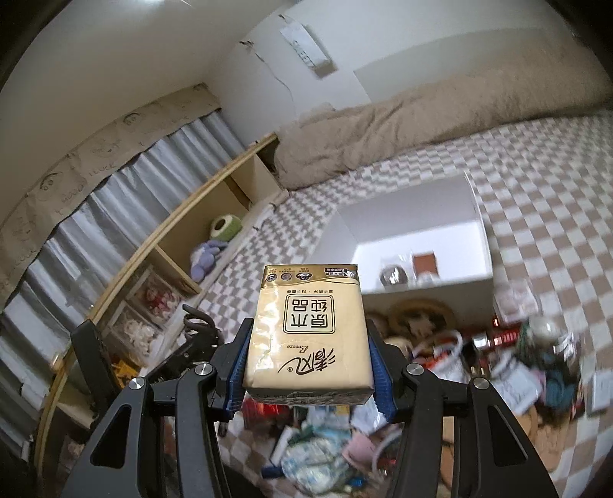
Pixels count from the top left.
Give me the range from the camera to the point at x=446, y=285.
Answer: Close to 9.0 in.
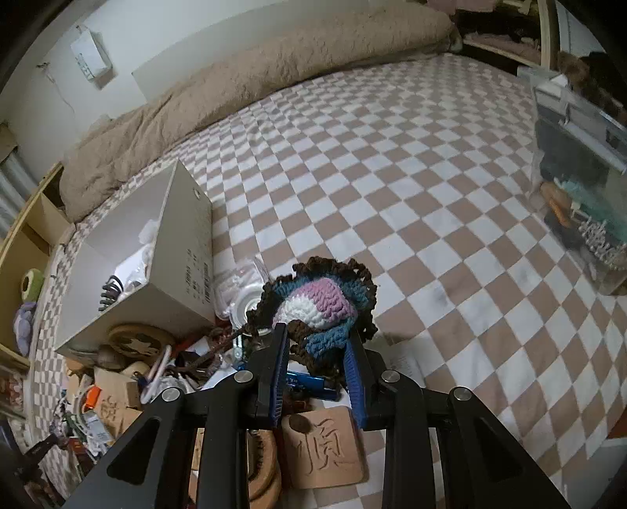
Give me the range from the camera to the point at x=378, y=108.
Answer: Close to 17.6 in.
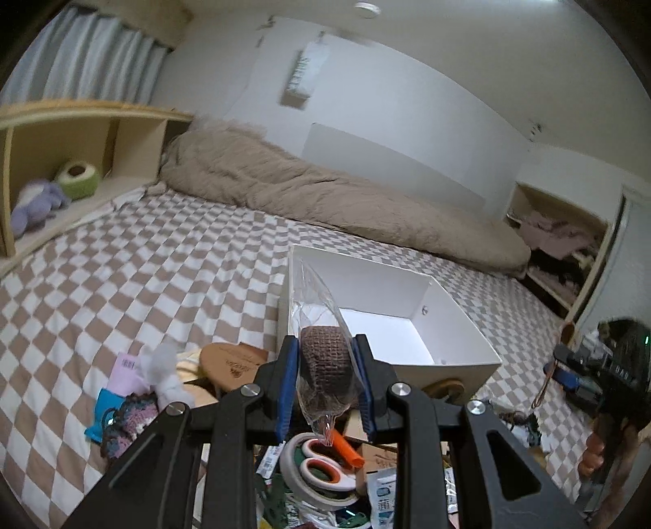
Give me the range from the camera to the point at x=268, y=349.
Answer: Close to 14.2 in.
